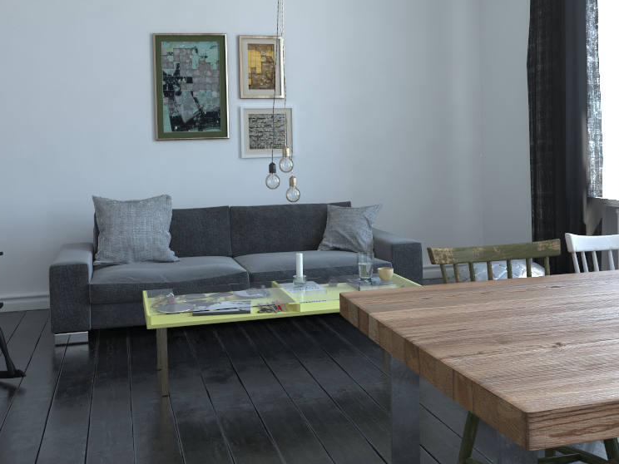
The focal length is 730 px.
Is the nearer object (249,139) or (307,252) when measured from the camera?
(307,252)

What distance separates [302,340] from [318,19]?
2730mm

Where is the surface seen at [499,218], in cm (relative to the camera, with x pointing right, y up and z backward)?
(158, 11, -605)

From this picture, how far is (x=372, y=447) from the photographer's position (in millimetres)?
2868

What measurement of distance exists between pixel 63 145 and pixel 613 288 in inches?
171

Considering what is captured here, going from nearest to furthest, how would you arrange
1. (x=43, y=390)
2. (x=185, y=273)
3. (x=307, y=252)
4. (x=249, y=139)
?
(x=43, y=390), (x=185, y=273), (x=307, y=252), (x=249, y=139)

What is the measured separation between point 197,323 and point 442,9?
12.6ft

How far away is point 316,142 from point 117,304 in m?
2.17

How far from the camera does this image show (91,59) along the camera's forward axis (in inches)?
213

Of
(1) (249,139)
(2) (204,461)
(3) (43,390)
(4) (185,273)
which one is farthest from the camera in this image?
(1) (249,139)

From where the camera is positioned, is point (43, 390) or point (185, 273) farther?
point (185, 273)

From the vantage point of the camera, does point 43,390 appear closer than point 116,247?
Yes

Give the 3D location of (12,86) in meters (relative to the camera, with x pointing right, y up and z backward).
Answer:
(-2.14, 1.05, -5.29)

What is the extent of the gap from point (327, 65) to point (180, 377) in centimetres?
304

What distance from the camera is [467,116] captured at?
621 centimetres

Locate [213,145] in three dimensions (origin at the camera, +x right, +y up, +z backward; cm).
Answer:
(-75, 68, -570)

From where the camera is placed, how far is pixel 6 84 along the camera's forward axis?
528 centimetres

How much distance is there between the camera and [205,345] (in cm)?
436

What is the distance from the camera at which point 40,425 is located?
320 centimetres

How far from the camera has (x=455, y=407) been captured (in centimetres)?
323

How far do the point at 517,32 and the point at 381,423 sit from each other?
3.66 m

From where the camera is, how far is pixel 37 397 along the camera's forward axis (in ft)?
11.7

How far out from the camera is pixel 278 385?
11.8ft
